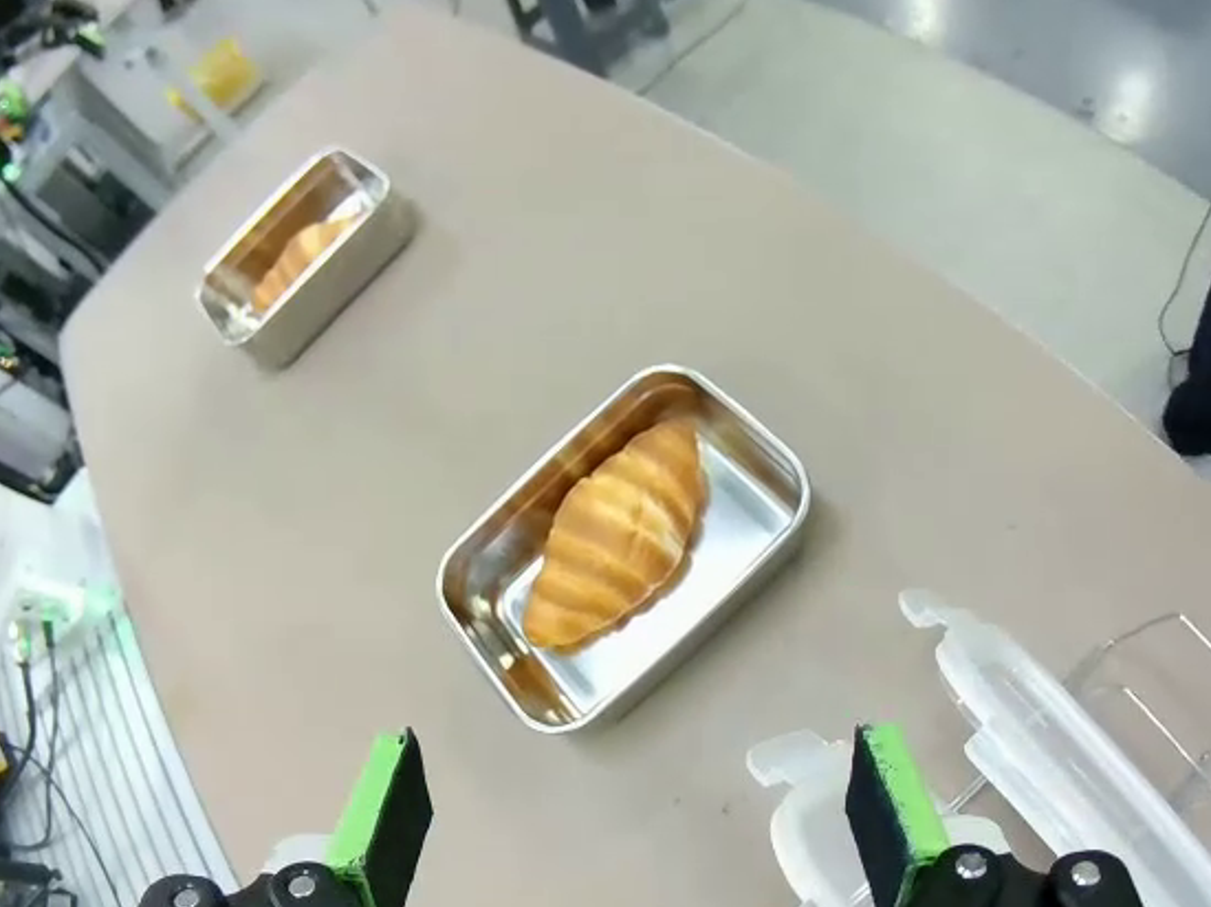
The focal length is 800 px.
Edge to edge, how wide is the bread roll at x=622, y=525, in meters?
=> It's about 0.068 meters across.
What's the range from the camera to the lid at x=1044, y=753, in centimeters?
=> Roughly 19.9 centimeters.
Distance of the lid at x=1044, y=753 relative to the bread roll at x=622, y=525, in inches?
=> ~9.7 inches
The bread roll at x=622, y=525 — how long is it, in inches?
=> About 5.1 inches.
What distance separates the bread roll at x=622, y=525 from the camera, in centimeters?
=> Its depth is about 40.7 centimeters.
